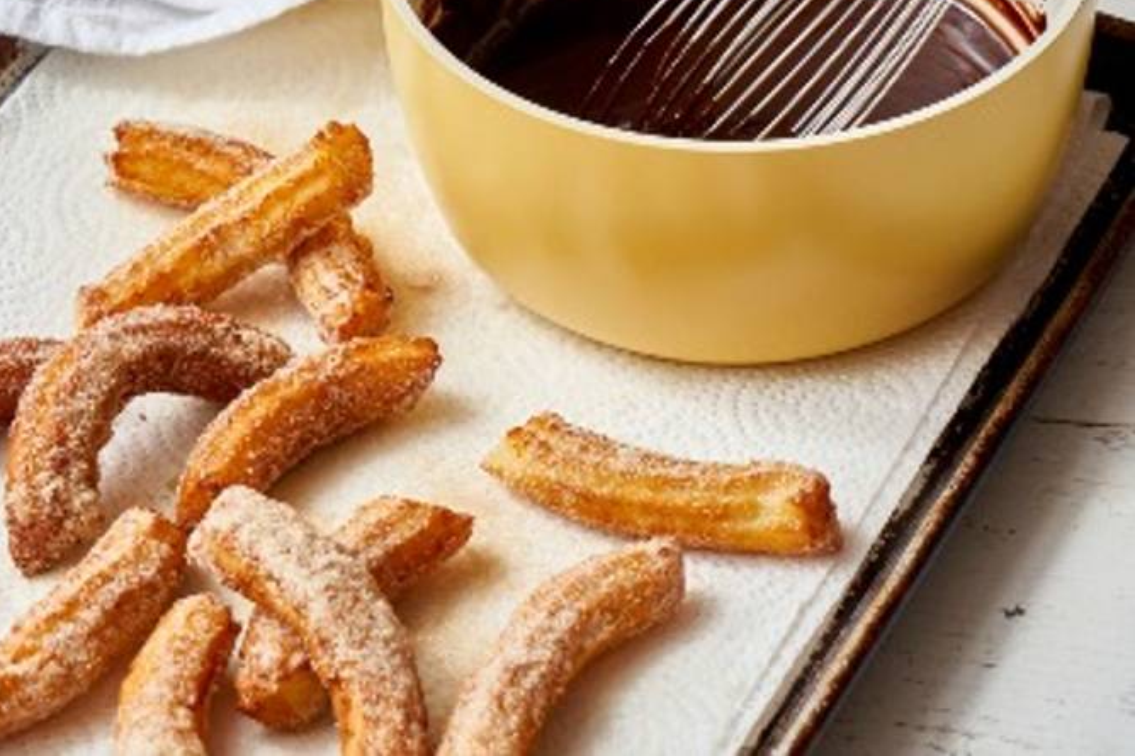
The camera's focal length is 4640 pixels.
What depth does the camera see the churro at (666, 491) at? 101.1 cm
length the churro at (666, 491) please 7.8 cm
